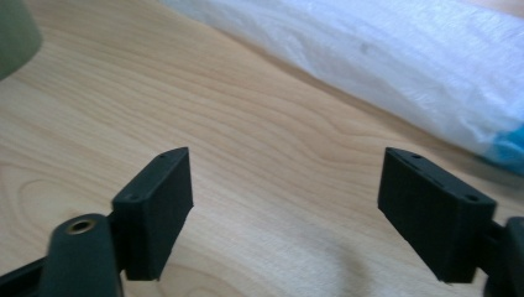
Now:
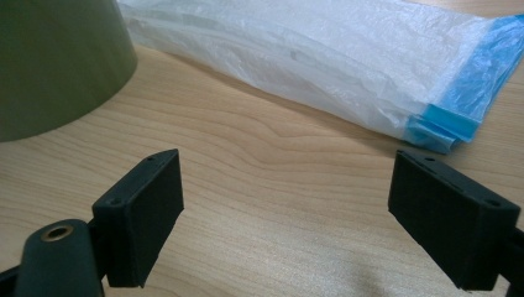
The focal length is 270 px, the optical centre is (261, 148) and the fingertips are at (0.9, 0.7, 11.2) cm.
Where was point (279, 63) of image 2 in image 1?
[348, 55]
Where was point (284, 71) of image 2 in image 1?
[353, 64]
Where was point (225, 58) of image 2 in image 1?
[285, 42]
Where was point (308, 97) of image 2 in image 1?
[375, 95]
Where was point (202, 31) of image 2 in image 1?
[261, 10]
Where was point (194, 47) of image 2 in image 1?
[251, 26]
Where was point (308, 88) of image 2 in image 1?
[378, 86]
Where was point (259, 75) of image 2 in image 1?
[322, 65]
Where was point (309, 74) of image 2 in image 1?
[382, 71]
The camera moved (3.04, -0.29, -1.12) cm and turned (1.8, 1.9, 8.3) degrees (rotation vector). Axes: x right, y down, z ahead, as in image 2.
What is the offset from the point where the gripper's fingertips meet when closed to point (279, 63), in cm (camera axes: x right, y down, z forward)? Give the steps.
Match in image 1: (348, 55)
Lens distortion: small
With the camera's turn undone = (348, 55) rotated by (-1.8, -1.9, -8.3) degrees = (324, 55)
Parallax in x = 324 - 279 = 45 px
Pixels from centre = 324 - 261 = 63 px
Depth = (focal length * move right - pixels from centre * move ahead) / parallax = (270 * 3.04 - 63 * (-1.12)) / 45 = (820.8 - (-70.56)) / 45 = 891.36 / 45 = 19.8 cm
Right of the camera = (x - centre x) * depth / focal length = (279 - 261) * 19.8 / 270 = 1.3 cm
Down from the camera = (y - centre y) * depth / focal length = (63 - 148) * 19.8 / 270 = -6.2 cm
Offset = (right, down, depth) - fingertips = (1.3, -6.2, 19.8) - (0.9, 0.7, 11.2) = (0.4, -6.9, 8.6) cm
If I closed now, would that point be between the fingertips? no
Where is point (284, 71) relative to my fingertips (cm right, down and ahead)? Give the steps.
Match in image 1: (353, 64)
Lens distortion: small
With the camera's turn undone = (353, 64) rotated by (-1.8, -1.9, -8.3) degrees = (330, 62)
Parallax in x = 330 - 284 = 46 px
Pixels from centre = 330 - 261 = 69 px
Depth = (focal length * move right - pixels from centre * move ahead) / parallax = (270 * 3.04 - 69 * (-1.12)) / 46 = (820.8 - (-77.28)) / 46 = 898.08 / 46 = 19.5 cm
Right of the camera = (x - centre x) * depth / focal length = (284 - 261) * 19.5 / 270 = 1.7 cm
Down from the camera = (y - centre y) * depth / focal length = (71 - 148) * 19.5 / 270 = -5.6 cm
Offset = (right, down, depth) - fingertips = (1.7, -5.6, 19.5) - (0.9, 0.7, 11.2) = (0.8, -6.3, 8.3) cm
If I closed now, would that point be between the fingertips? no
